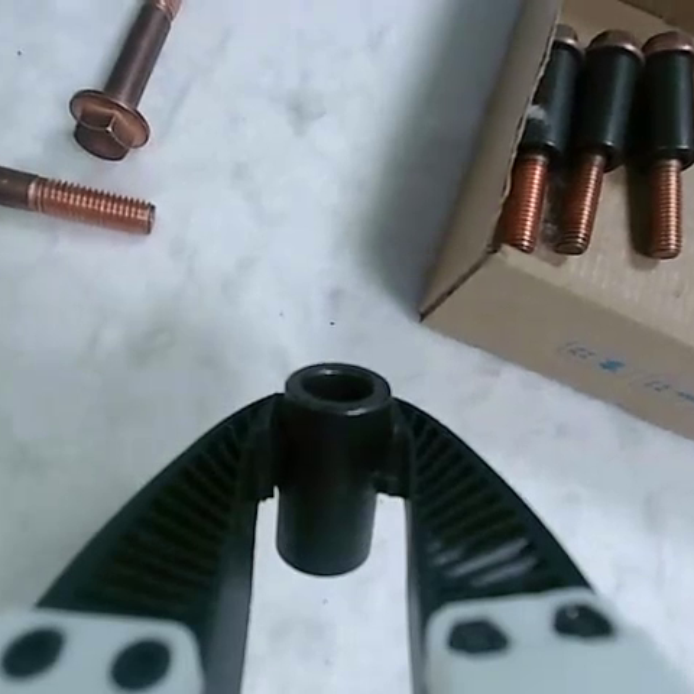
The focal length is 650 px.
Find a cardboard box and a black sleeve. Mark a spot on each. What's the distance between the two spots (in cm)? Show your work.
Cardboard box: pixel (590, 339), depth: about 15.4 cm
Black sleeve: pixel (330, 485), depth: about 12.1 cm
Gap across the image: about 6.5 cm
Depth gap = 15.4 - 12.1 = 3.3 cm
Total distance = sqrt(gap across the image^2 + depth gap^2) = sqrt(6.5^2 + 3.3^2) = 7.3 cm
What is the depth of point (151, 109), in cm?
19.4
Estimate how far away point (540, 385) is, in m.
0.189
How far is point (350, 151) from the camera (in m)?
0.203
